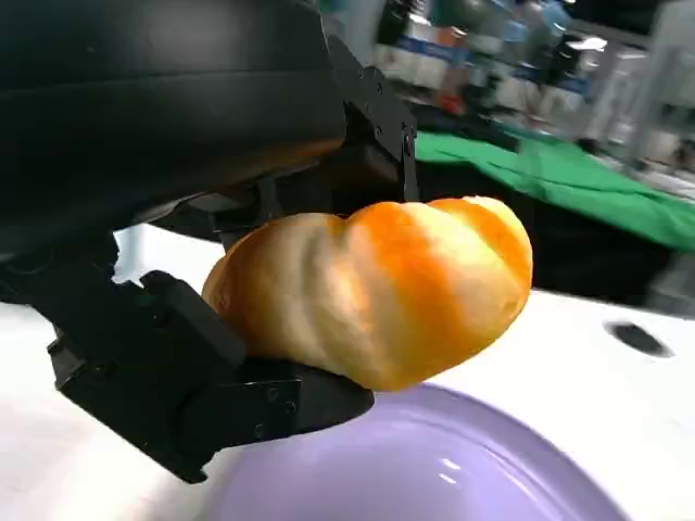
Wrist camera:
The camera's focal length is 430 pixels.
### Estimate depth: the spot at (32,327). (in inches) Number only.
11.2

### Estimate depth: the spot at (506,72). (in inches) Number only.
45.5

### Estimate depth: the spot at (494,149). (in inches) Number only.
35.8

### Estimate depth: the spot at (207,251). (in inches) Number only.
17.3

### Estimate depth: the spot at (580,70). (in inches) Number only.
222.6

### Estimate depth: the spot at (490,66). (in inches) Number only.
42.7

